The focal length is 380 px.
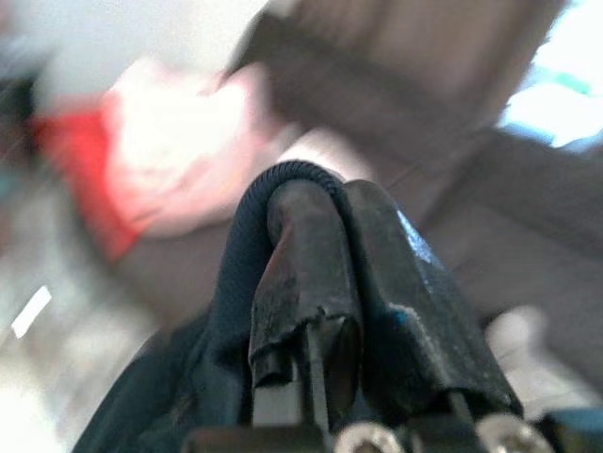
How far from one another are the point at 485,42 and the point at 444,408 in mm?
982

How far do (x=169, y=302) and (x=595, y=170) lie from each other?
100.3 centimetres

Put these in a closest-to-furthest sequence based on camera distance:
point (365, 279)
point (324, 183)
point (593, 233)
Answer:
1. point (365, 279)
2. point (324, 183)
3. point (593, 233)

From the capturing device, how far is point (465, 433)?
0.208ft

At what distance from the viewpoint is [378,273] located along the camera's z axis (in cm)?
6.3

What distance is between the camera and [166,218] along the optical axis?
880 millimetres

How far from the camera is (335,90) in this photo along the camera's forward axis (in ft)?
3.029

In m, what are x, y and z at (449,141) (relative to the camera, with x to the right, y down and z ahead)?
(0.334, -0.181, 0.848)

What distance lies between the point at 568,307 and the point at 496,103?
0.483 meters

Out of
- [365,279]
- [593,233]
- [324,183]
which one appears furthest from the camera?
[593,233]

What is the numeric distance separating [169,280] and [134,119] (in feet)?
1.266

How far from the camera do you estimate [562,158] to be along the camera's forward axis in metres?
0.817

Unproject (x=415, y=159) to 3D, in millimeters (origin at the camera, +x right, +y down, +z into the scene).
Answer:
(262, -144, 869)

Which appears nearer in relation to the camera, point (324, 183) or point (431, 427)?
point (431, 427)

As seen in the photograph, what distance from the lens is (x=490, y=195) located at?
86.4 cm

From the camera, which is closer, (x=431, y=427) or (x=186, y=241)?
(x=431, y=427)

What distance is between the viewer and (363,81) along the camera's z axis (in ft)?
2.937

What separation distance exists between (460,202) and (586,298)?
0.338 meters

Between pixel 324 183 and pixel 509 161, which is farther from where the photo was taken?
pixel 509 161

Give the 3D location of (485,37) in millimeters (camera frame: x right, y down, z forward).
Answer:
(420, -418, 855)

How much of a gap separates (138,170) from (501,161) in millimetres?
822

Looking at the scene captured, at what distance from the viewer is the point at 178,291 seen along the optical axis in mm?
913

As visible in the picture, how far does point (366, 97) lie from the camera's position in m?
0.891
